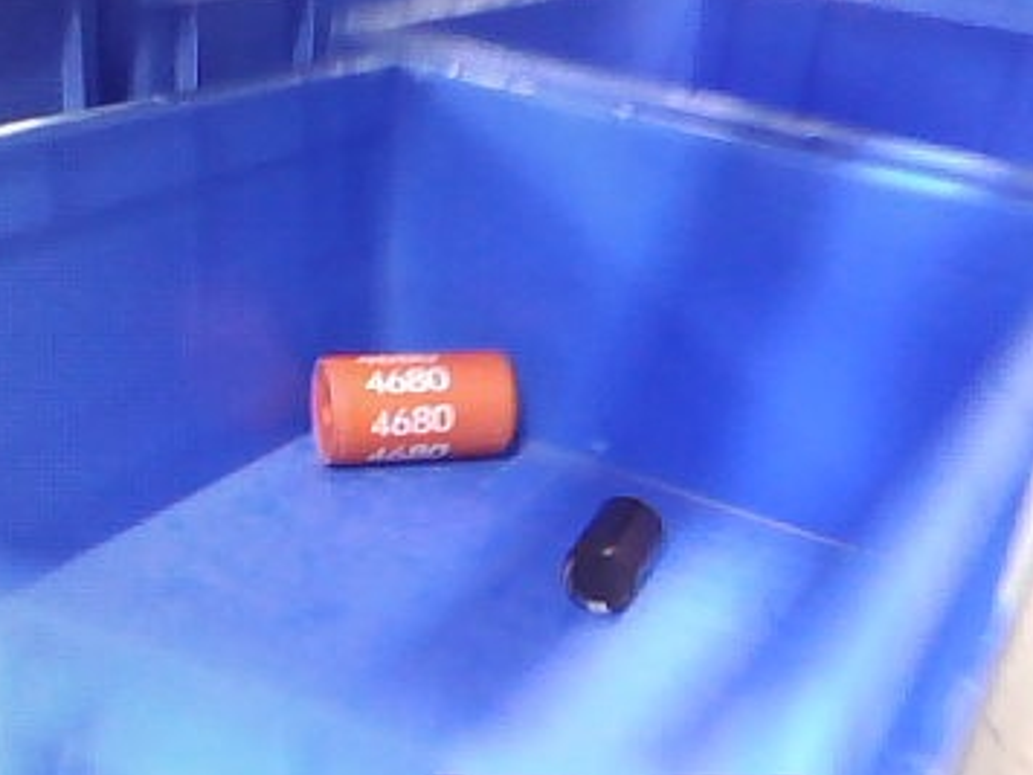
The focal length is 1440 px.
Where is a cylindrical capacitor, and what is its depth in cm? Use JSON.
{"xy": [616, 558], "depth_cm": 53.2}
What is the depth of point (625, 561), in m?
0.534
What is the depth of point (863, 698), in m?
0.209
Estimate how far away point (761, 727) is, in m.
0.197
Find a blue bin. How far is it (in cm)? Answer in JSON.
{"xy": [36, 280], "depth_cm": 45.4}
